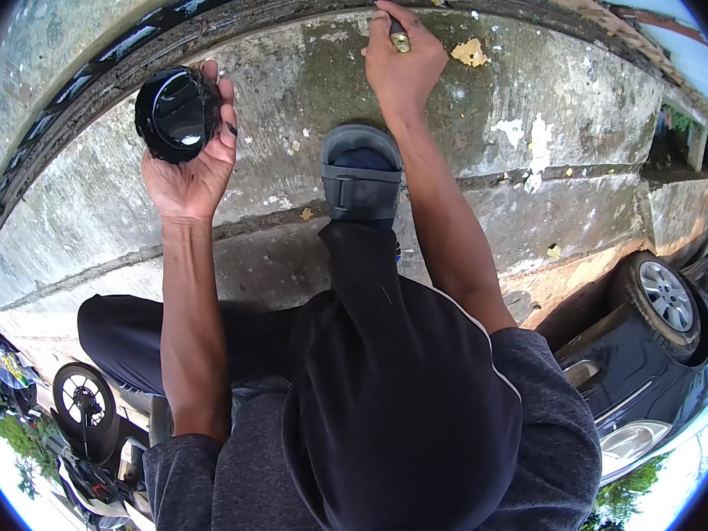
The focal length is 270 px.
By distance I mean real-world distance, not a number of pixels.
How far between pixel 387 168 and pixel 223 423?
1.278 feet

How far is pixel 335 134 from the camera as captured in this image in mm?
318

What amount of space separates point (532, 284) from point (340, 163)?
0.704m

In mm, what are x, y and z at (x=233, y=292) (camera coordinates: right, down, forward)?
(-271, 61, 569)

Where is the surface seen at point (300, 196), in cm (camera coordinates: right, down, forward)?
(-8.5, -11.0, 41.8)

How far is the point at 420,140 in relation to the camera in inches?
9.40

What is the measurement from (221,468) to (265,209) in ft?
1.226

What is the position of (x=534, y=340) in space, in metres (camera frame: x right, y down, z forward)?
(0.185, 0.078, 0.227)

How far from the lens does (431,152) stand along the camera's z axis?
249 mm

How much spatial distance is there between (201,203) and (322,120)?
0.201m

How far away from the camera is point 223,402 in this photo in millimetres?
260

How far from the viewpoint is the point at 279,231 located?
464 millimetres

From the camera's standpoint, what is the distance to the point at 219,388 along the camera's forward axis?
25.6 cm

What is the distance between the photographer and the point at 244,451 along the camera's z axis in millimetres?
191

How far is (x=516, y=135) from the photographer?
363mm

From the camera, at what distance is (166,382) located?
226mm
